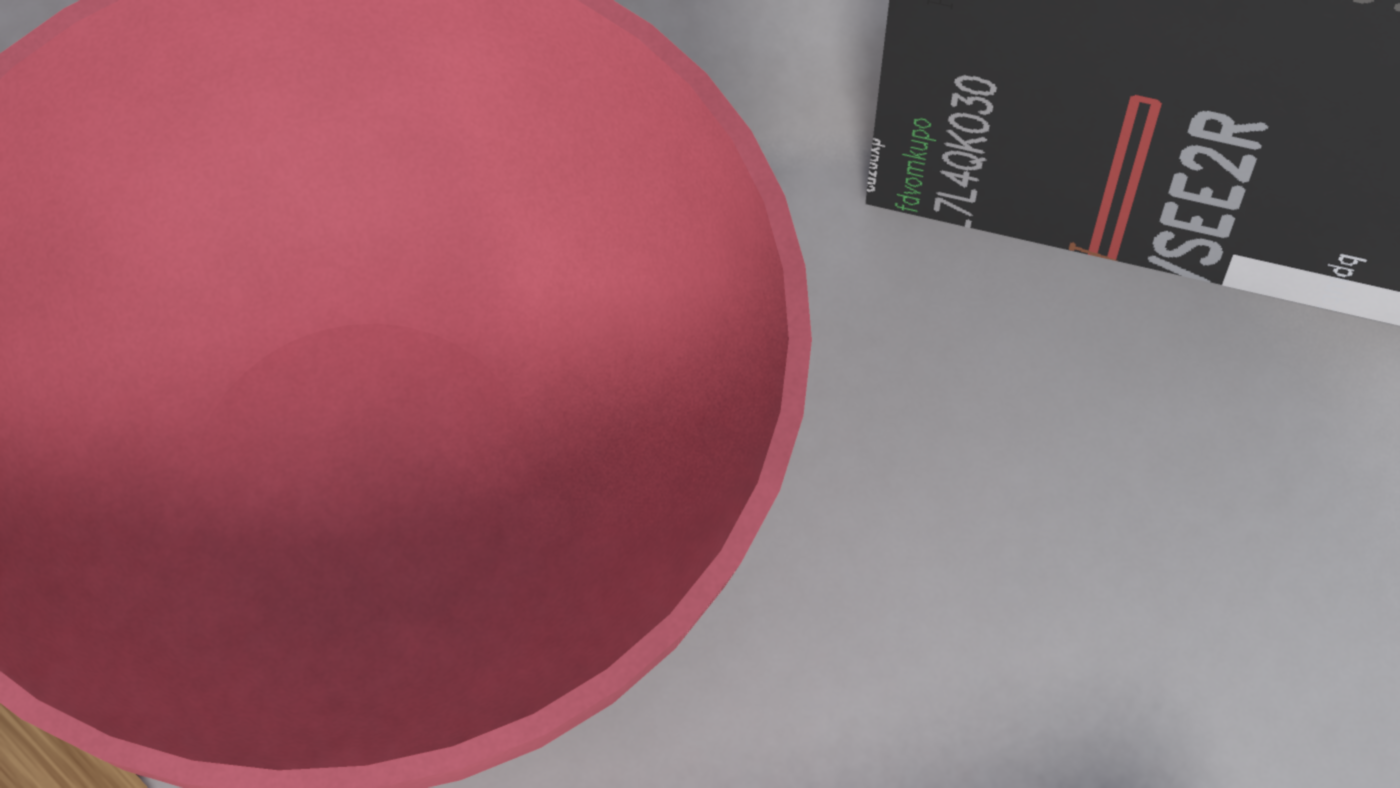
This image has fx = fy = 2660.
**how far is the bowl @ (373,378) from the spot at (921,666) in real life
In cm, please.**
About 9.1 centimeters.

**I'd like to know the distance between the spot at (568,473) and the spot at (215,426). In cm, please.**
Roughly 5.3 centimeters in a straight line.

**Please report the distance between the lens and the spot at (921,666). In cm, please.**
37.9 centimeters, roughly.

